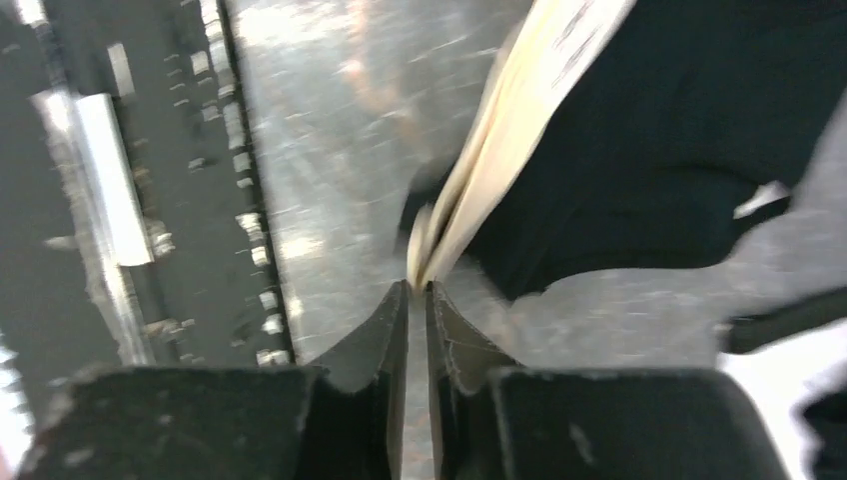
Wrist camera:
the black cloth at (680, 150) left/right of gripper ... Right.
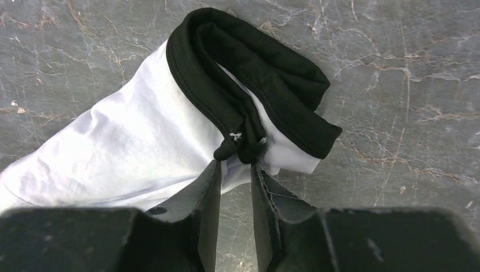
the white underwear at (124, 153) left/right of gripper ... Left.
